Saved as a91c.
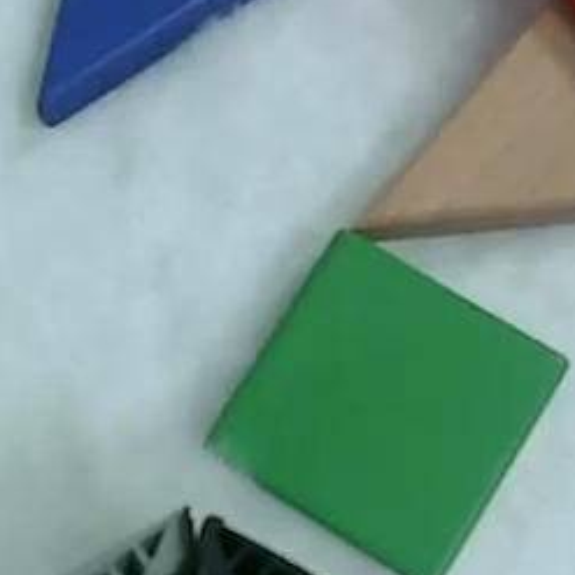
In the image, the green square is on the right.
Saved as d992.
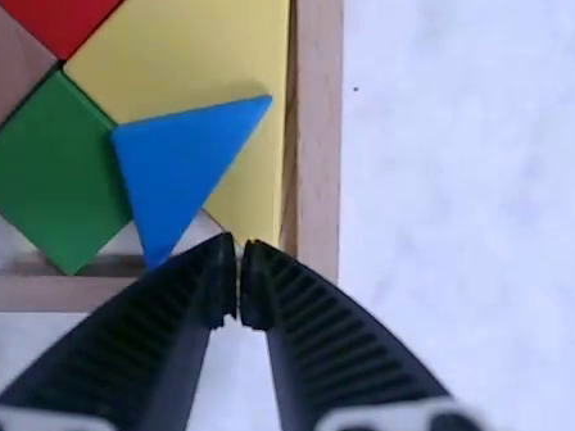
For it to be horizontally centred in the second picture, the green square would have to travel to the right.
